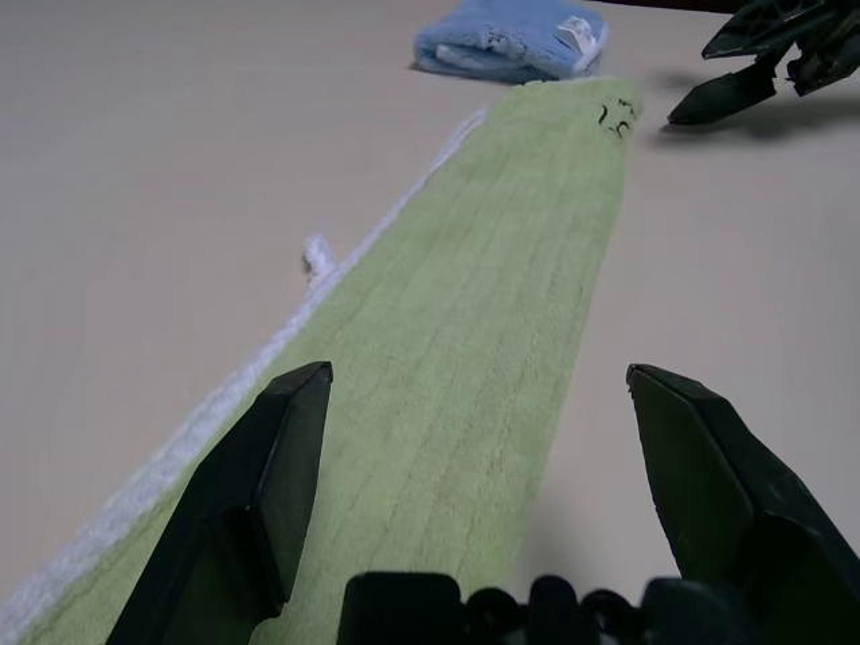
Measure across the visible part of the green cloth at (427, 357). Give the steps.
Actual size ≈ 10.2 cm
Endpoints: (309, 321), (562, 399)
Size in the image = √((562 − 309)² + (399 − 321)²) = 265 px
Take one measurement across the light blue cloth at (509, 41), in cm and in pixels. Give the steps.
Actual size ≈ 13.0 cm
Endpoints: (415, 41), (605, 41)
Size in the image = 605 − 415 = 190 px
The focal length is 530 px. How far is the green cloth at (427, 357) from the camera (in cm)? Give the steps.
Distance = focal length × actual size ÷ size in the image = 530 × 10.2 ÷ 265 = 20.4 cm
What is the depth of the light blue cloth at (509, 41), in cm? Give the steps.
Distance = focal length × actual size ÷ size in the image = 530 × 13.0 ÷ 190 = 36.3 cm
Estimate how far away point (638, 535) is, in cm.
15.7
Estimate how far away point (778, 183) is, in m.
0.299
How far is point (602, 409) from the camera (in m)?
0.188
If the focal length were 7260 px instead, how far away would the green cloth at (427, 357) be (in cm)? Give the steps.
Distance = focal length × actual size ÷ size in the image = 7260 × 10.2 ÷ 265 = 279.4 cm
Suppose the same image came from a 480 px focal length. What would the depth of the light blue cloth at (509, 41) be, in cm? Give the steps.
Distance = focal length × actual size ÷ size in the image = 480 × 13.0 ÷ 190 = 32.8 cm
